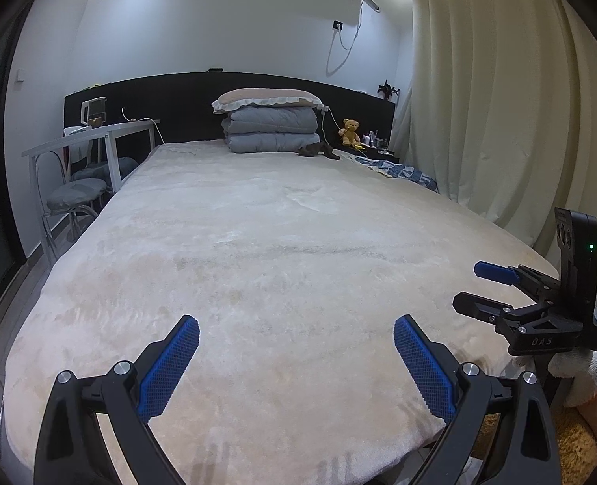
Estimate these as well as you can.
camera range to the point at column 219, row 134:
1.68 m
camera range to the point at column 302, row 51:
1.59 m
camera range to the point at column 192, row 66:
1.37 m
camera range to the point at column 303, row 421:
0.18 m
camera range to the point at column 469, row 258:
0.50 m
